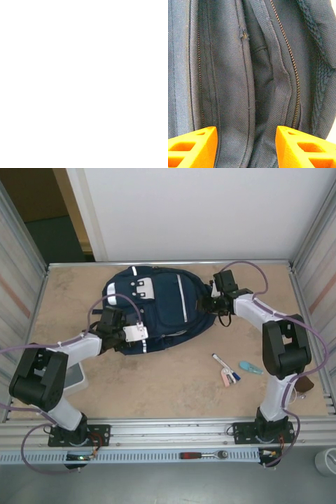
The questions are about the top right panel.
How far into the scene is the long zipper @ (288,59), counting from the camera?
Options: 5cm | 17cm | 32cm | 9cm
9cm
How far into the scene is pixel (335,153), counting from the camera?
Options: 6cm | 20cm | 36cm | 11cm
6cm
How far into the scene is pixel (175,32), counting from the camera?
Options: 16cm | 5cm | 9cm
9cm
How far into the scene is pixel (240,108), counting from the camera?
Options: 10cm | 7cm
10cm
